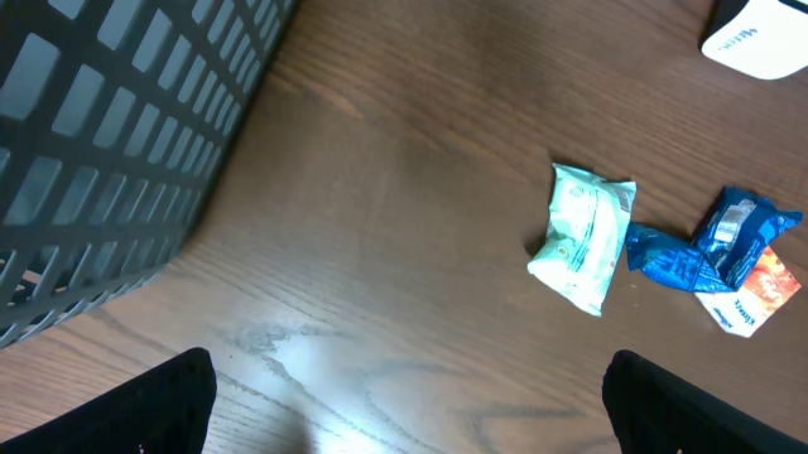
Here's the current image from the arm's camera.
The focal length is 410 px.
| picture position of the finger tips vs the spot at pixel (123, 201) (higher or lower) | Lower. |
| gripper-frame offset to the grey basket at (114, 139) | Left 13.1 cm / up 2.8 cm / forward 11.0 cm. |
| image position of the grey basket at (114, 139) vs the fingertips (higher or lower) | Higher. |
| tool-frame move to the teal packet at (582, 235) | Right 15.0 cm / down 8.7 cm / forward 24.0 cm. |
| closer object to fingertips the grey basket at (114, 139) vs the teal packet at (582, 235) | The grey basket. |
